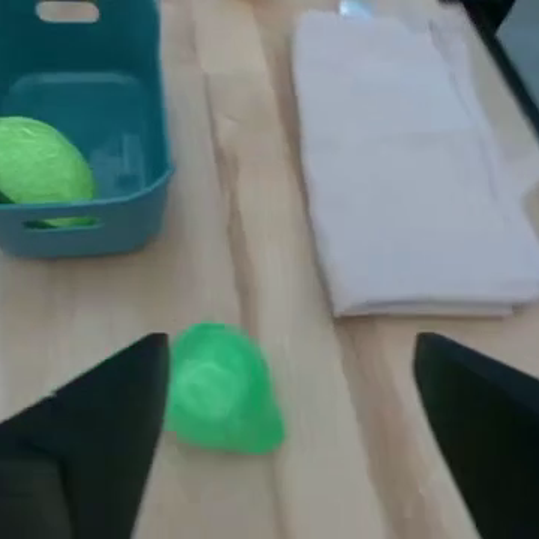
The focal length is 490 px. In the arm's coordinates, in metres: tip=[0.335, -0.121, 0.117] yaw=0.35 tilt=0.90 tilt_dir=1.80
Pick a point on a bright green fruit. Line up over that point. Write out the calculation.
Bright green fruit: pixel (217, 385)
Spot straight below the gripper: (240, 450)
Error right in the picture ≈ -0.011 m
Error up in the picture ≈ 0.019 m
Picture right, in the arm's axes = (cos(yaw), sin(yaw)) = (cos(0.35), sin(0.35)) = (0.939, 0.343)
Picture up, in the arm's axes = (-sin(yaw), cos(yaw)) = (-0.343, 0.939)
Move = error right · picture right + error up · picture up = -0.011 · (0.939, 0.343) + 0.019 · (-0.343, 0.939) = (-0.017, 0.014) m
New position = tip + move = (0.335, -0.121) + (-0.017, 0.014) = (0.318, -0.107) m
Length of the move = √((-0.017)² + 0.014²) = 0.022 m
Lined up to begin with (within 0.02 m)? 0.022 ≥ 0.02, so no
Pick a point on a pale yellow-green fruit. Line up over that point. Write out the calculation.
Pale yellow-green fruit: pixel (27, 159)
Spot straight below the gripper: (240, 450)
Error right in the picture ≈ -0.101 m
Error up in the picture ≈ 0.116 m
Picture right, in the arm's axes = (cos(yaw), sin(yaw)) = (cos(0.35), sin(0.35)) = (0.939, 0.343)
Picture up, in the arm's axes = (-sin(yaw), cos(yaw)) = (-0.343, 0.939)
Move = error right · picture right + error up · picture up = -0.101 · (0.939, 0.343) + 0.116 · (-0.343, 0.939) = (-0.135, 0.074) m
New position = tip + move = (0.335, -0.121) + (-0.135, 0.074) = (0.200, -0.047) m
Length of the move = √((-0.135)² + 0.074²) = 0.154 m
Lined up to begin with (within 0.02 m)? 0.154 ≥ 0.02, so no
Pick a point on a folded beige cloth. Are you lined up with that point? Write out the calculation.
Folded beige cloth: pixel (413, 165)
Spot straight below the gripper: (240, 450)
Error right in the picture ≈ 0.105 m
Error up in the picture ≈ 0.171 m
Picture right, in the arm's axes = (cos(yaw), sin(yaw)) = (cos(0.35), sin(0.35)) = (0.939, 0.343)
Picture up, in the arm's axes = (-sin(yaw), cos(yaw)) = (-0.343, 0.939)
Move = error right · picture right + error up · picture up = 0.105 · (0.939, 0.343) + 0.171 · (-0.343, 0.939) = (0.040, 0.197) m
New position = tip + move = (0.335, -0.121) + (0.040, 0.197) = (0.375, 0.076) m
Length of the move = √(0.040² + 0.197²) = 0.201 m
Lined up (within 0.02 m)? 0.201 ≥ 0.02, so no
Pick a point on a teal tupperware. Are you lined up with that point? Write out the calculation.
Teal tupperware: pixel (107, 222)
Spot straight below the gripper: (240, 450)
Error right in the picture ≈ -0.063 m
Error up in the picture ≈ 0.090 m
Picture right, in the arm's axes = (cos(yaw), sin(yaw)) = (cos(0.35), sin(0.35)) = (0.939, 0.343)
Picture up, in the arm's axes = (-sin(yaw), cos(yaw)) = (-0.343, 0.939)
Move = error right · picture right + error up · picture up = -0.063 · (0.939, 0.343) + 0.090 · (-0.343, 0.939) = (-0.090, 0.063) m
New position = tip + move = (0.335, -0.121) + (-0.090, 0.063) = (0.245, -0.058) m
Length of the move = √((-0.090)² + 0.063²) = 0.110 m
Lined up (within 0.02 m)? 0.110 ≥ 0.02, so no
